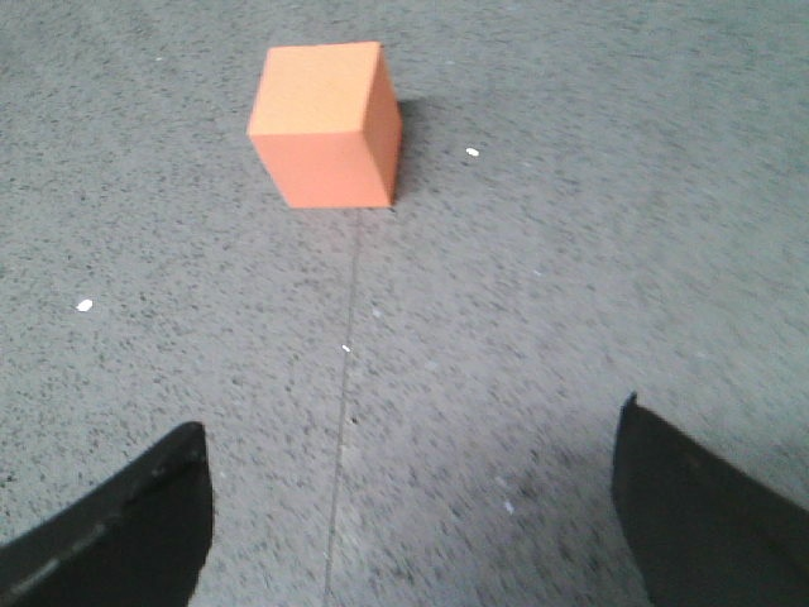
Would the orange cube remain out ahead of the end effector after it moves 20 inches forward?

No.

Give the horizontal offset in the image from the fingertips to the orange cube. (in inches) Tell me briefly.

Probably 1.6 inches left.

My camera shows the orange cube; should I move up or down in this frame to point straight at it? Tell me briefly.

In the picture, up.

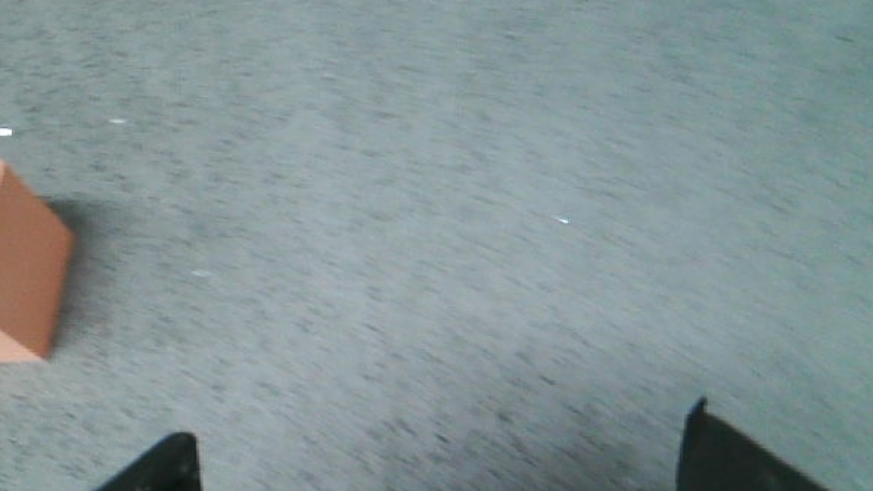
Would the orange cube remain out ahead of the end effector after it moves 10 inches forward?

No.

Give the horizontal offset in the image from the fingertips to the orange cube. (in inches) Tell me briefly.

Probably 6.3 inches left.

